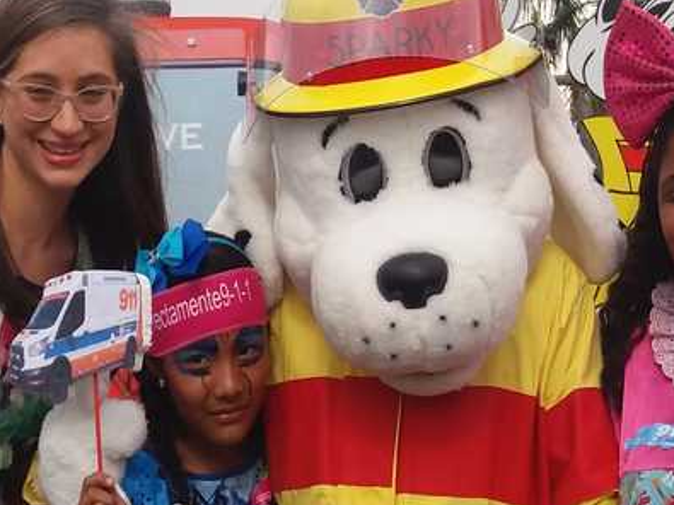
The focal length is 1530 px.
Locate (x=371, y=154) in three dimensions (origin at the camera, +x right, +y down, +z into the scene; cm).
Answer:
(6, -18, 273)

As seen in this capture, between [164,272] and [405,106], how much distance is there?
53cm

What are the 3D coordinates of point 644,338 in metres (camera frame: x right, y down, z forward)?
(0.55, 0.15, 2.74)

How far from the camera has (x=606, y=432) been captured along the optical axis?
2701 mm

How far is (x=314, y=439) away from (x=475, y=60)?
0.74 meters

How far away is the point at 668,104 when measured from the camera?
2.70m

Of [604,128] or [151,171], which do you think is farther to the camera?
[604,128]

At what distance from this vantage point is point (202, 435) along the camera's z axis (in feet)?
9.24

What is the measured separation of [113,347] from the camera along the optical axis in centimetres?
251

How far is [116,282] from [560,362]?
0.82 m

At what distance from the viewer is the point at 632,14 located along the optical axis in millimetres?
2756

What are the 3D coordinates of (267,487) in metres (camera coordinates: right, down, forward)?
(-0.13, 0.44, 2.83)

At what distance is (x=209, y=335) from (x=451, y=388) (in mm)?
441

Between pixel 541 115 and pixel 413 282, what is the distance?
0.54 m

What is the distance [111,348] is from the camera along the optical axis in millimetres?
2503

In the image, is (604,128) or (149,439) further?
(604,128)

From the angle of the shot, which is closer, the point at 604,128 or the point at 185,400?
the point at 185,400

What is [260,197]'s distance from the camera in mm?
2966

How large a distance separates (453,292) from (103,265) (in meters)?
0.72

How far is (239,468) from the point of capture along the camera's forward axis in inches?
111

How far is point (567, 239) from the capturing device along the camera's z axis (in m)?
2.92
